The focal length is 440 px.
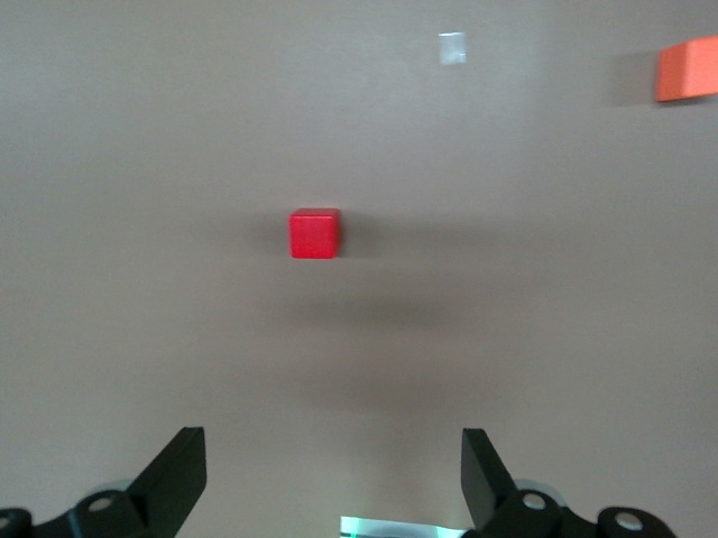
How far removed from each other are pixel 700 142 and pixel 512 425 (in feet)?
1.291

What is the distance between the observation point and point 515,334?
53.6 cm

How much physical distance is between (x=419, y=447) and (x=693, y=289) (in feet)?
1.282

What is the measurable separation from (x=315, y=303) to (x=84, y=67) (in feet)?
1.224

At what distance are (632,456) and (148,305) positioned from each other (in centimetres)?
66.8

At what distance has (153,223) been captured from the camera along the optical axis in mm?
529

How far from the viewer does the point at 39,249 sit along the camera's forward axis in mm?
549

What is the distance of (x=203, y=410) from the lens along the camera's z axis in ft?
1.974

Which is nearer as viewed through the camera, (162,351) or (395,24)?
(395,24)

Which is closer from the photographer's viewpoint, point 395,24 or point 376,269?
point 395,24

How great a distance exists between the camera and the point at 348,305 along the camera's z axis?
54.1 cm

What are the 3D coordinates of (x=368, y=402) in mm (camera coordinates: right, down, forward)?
(8, 172, 579)

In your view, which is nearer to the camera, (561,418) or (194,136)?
(194,136)

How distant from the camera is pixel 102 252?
0.544 metres

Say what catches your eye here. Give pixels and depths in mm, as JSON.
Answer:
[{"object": "red block", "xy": [315, 234], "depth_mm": 466}]

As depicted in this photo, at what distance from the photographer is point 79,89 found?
48.9 centimetres

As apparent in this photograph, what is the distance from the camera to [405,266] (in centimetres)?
52.1

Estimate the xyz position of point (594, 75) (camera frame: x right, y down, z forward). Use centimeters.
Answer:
(24.0, -20.6, 44.7)
